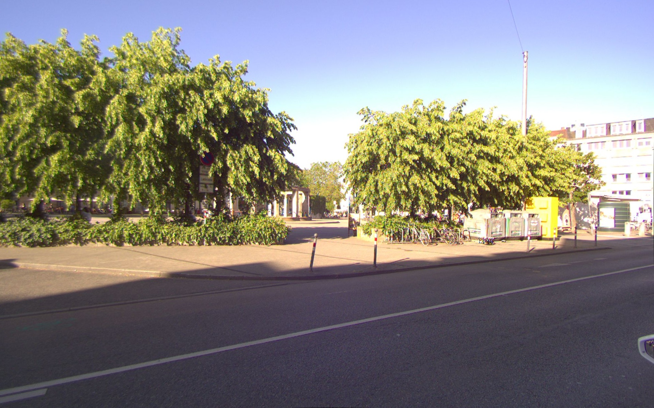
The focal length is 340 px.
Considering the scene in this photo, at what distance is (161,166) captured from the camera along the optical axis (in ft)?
41.0

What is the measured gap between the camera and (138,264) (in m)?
8.76

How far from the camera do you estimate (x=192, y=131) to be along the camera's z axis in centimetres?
1273

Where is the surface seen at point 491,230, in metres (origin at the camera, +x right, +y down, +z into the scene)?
(8.25, 1.19, 17.07)

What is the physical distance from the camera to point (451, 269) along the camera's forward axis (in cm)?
921

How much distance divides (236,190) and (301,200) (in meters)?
23.0

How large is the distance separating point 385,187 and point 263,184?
5386 millimetres

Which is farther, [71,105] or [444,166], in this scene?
[444,166]

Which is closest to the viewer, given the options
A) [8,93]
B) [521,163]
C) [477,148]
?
[8,93]

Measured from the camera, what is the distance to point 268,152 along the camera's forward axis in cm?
1416

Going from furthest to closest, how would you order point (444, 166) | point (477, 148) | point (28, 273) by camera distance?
point (477, 148), point (444, 166), point (28, 273)

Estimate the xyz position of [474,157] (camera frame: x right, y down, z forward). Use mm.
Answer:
(7603, -2463, 17615)

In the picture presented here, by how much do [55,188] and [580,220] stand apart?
45295 millimetres

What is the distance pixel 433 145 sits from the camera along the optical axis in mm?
16396

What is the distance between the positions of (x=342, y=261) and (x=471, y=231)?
33.9ft

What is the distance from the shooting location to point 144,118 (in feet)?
37.7

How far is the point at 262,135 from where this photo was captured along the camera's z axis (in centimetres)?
1560

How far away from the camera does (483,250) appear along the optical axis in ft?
42.9

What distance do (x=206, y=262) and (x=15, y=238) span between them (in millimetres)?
7967

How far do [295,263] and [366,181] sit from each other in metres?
7.95

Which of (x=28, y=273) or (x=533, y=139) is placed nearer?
(x=28, y=273)

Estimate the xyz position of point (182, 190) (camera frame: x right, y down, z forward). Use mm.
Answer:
(-6091, -629, 13886)

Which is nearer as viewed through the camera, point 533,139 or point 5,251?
point 5,251
